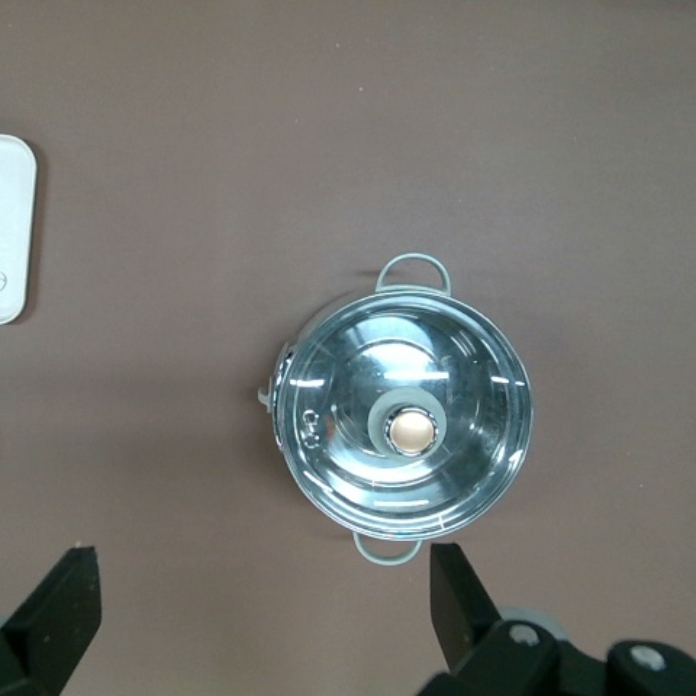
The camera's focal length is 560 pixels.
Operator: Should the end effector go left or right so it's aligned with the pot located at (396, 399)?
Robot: Right.
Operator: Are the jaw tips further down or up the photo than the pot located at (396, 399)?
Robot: Down.
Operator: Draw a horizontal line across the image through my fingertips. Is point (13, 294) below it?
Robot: No.
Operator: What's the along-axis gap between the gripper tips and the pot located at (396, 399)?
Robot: 33.8 centimetres.
